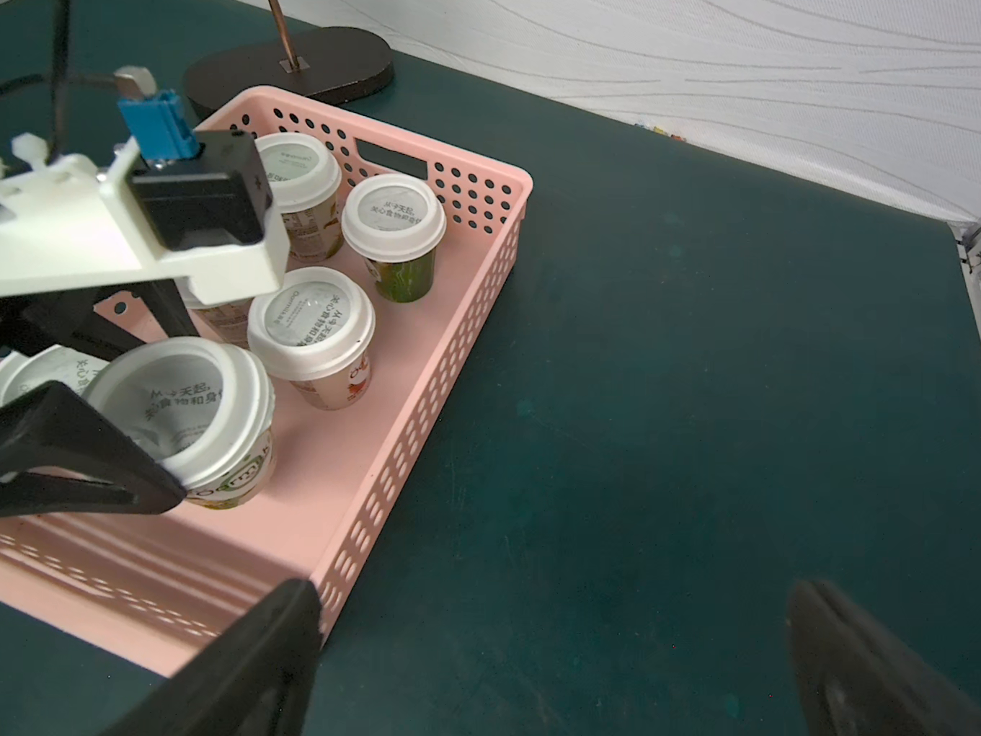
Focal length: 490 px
The yogurt cup at (302, 165) lies to the gripper's left.
Aligning the claw with the lid at (393, 215) in the gripper's own frame takes eleven centimetres to the left and zero centimetres up.
Counting only the direction the gripper points, the yogurt cup at (302, 165) is ahead of the jaw tips by thirty-two centimetres.
